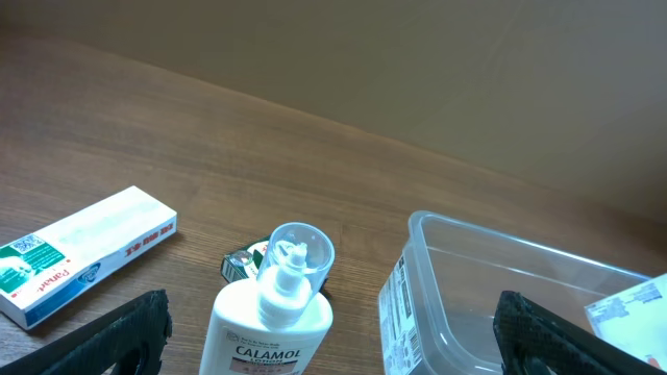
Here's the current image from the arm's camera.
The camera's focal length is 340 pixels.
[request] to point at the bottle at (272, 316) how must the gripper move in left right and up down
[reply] Jog 28 mm left and 47 mm down.
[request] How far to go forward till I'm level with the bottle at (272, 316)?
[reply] Around 41 mm to go.
